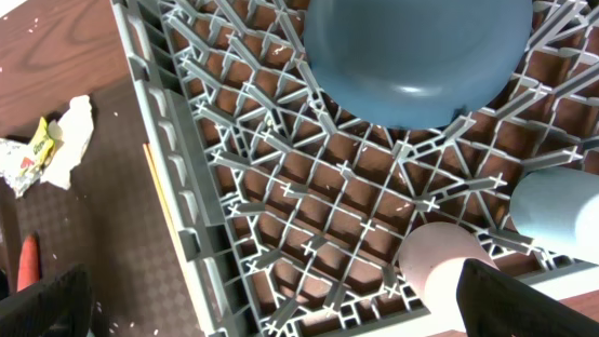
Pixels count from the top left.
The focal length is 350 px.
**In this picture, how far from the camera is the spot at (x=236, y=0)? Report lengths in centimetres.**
Depth: 42.8 cm.

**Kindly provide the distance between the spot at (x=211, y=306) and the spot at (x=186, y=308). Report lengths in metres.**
0.119 m or so.

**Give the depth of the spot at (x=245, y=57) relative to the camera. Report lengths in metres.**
I'd estimate 0.370 m.

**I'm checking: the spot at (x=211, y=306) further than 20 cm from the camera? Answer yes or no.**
Yes

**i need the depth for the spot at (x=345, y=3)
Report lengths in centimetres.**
30.3 cm.

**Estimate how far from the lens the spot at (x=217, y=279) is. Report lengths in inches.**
It's 13.4 in away.

